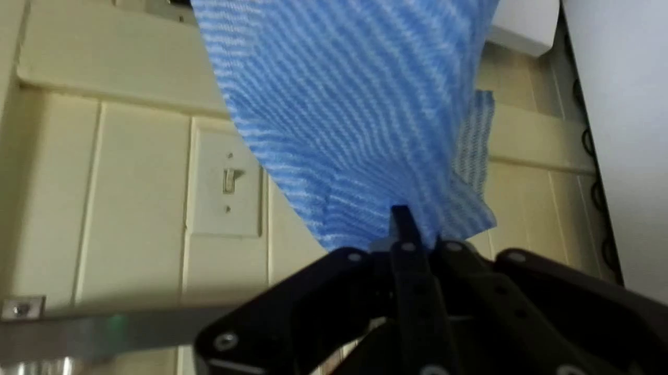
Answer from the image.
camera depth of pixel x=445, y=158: 15.9 cm.
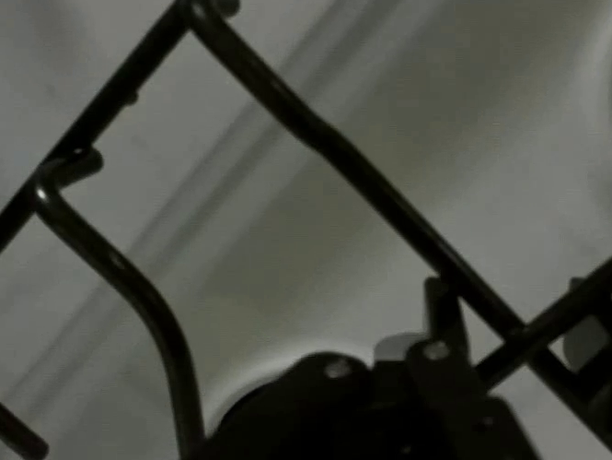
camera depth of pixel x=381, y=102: 22.8 cm.
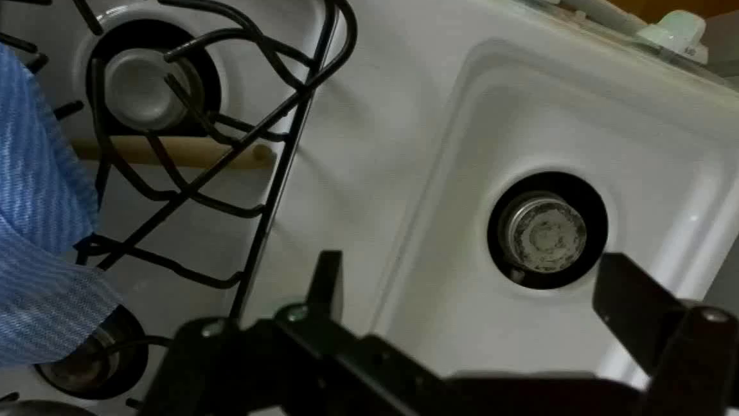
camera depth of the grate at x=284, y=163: 35.5 cm.
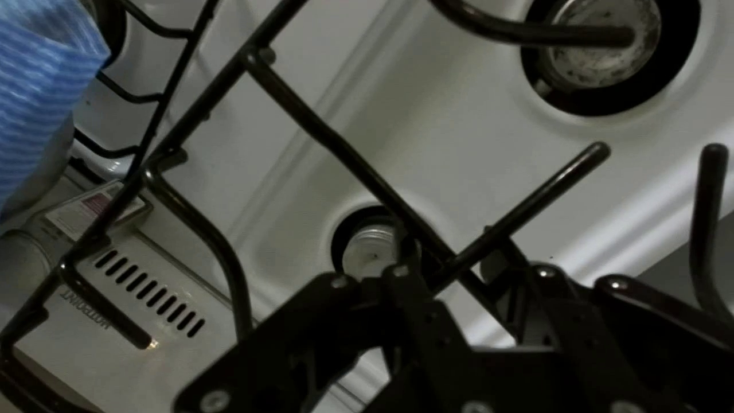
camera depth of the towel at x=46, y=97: 20.7 cm.
